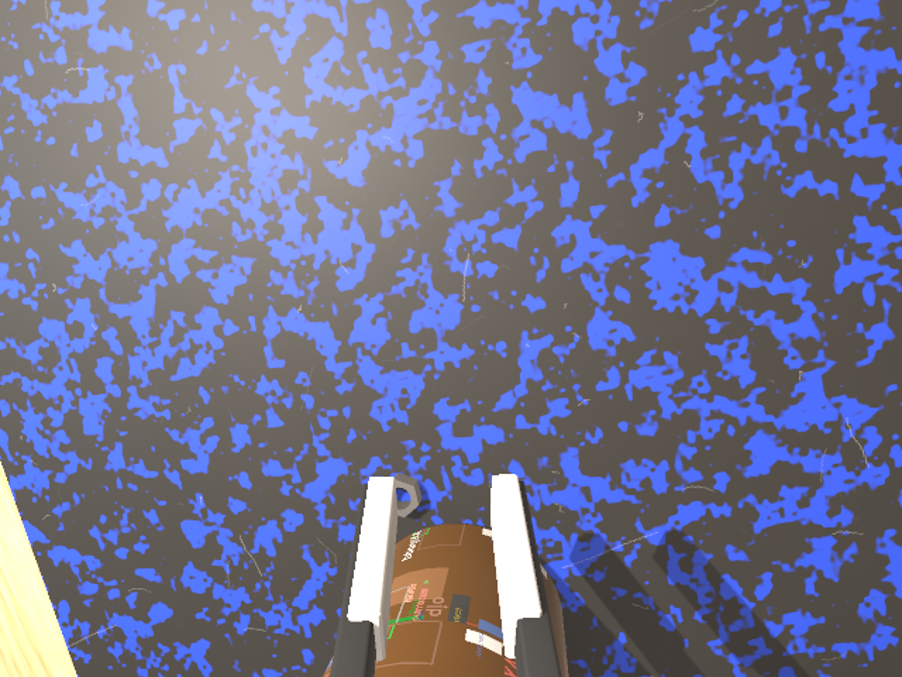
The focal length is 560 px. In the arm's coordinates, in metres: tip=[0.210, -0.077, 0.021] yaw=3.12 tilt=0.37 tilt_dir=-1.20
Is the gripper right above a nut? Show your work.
Nut: pixel (412, 490)
Spot straight below the gripper: (476, 402)
Gap right in the image ~ -0.022 m
Gap up in the image ~ -0.030 m
Image right, in the arm's axes = (cos(yaw), sin(yaw)) = (cos(3.12), sin(3.12)) = (-1.000, 0.022)
Image up, in the arm's axes = (-sin(yaw), cos(yaw)) = (-0.022, -1.000)
Move = gap right * image right + gap up * image up = -0.022 * (-1.000, 0.022) + (-0.030) * (-0.022, -1.000) = (0.023, 0.030) m
Target = tip + move = (0.210, -0.077) + (0.023, 0.030) = (0.233, -0.047) m
Distance to move = sqrt(0.023**2 + 0.030**2) = 0.038 m
Lined up (within 0.02 m)? 0.038 >= 0.02, so no
